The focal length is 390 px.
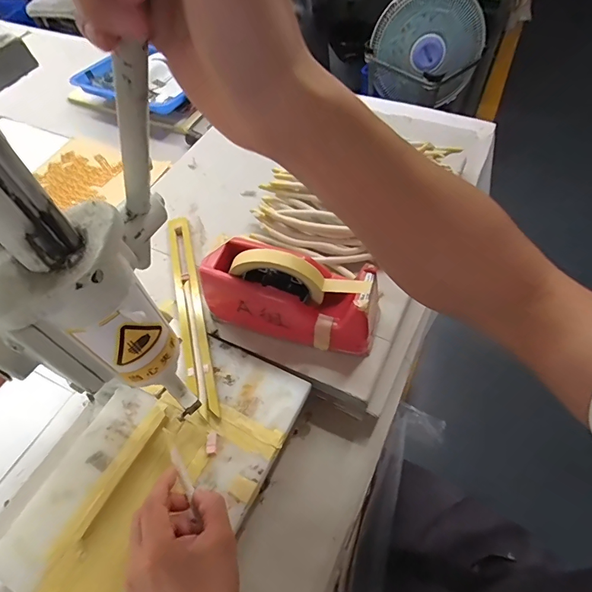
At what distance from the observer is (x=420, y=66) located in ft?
4.816

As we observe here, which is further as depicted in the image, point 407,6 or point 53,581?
point 407,6

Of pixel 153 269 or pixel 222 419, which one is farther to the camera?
pixel 153 269

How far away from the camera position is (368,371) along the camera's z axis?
17.93 inches

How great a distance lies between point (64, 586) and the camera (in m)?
0.354

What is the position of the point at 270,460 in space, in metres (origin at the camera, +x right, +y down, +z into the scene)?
(-0.026, 0.170, 0.407)

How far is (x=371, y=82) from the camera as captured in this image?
1.636 m

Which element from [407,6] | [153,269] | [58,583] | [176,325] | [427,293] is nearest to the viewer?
[427,293]

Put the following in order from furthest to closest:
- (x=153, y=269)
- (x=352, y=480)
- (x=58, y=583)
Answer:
(x=153, y=269)
(x=352, y=480)
(x=58, y=583)

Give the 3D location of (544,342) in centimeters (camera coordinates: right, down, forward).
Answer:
(16.8, 3.1, 26.7)

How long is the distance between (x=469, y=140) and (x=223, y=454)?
25.66 inches

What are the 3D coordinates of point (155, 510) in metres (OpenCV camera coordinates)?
(-0.117, 0.178, 0.328)

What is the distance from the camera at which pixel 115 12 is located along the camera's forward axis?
0.158 m

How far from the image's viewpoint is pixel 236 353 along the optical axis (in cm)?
47.7

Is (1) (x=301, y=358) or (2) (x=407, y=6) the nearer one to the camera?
(1) (x=301, y=358)

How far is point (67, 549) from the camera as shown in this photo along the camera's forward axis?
0.371m

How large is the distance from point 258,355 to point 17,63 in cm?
36.3

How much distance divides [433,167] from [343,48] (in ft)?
6.235

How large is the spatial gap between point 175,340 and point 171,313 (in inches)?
8.09

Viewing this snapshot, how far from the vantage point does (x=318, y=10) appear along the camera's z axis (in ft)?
7.702

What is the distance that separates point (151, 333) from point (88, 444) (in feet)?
0.760

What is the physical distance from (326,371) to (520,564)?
0.326 m

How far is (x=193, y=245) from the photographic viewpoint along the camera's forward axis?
0.571 m
